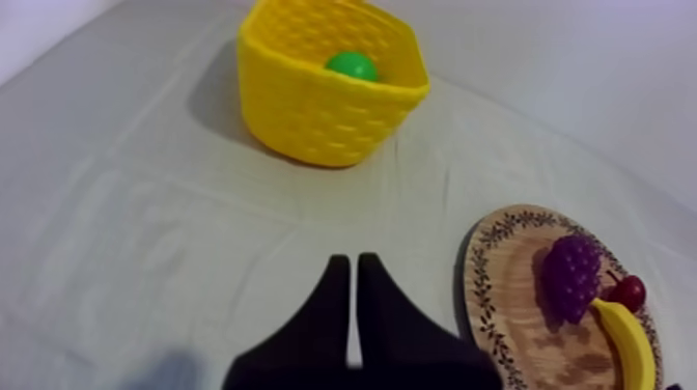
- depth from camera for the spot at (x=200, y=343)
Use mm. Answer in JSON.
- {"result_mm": 261}
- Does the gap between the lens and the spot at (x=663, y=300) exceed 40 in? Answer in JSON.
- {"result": false}
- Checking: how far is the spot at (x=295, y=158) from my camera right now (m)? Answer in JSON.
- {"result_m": 0.417}
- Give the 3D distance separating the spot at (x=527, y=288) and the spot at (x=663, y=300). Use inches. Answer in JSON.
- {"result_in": 12.4}
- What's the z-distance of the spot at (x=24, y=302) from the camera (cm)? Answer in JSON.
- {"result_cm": 22.4}
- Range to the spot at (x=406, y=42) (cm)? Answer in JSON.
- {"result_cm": 48.4}
